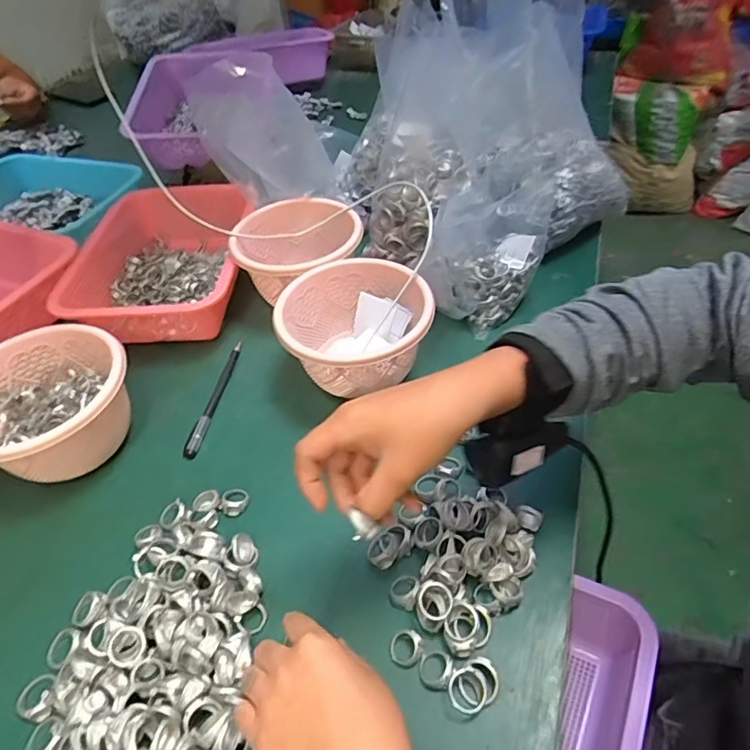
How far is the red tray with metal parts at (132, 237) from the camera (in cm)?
64.2
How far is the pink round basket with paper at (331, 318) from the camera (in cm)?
51.4
